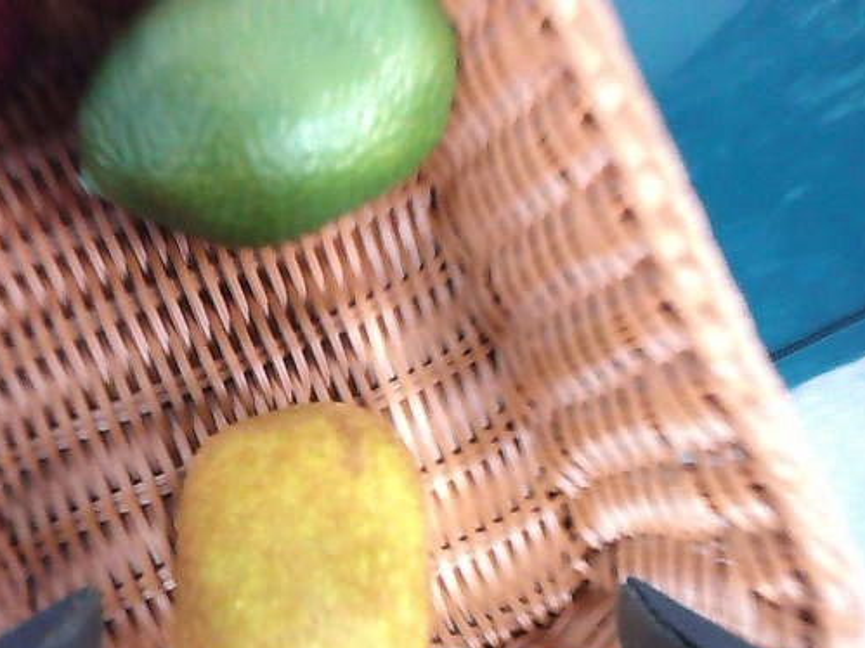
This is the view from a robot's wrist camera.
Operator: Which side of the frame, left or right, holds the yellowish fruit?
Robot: left
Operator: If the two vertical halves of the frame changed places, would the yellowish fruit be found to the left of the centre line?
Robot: no
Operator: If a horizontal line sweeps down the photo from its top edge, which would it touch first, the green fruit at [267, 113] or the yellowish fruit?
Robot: the green fruit
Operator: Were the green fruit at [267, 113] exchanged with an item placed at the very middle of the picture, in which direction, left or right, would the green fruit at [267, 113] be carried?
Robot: right
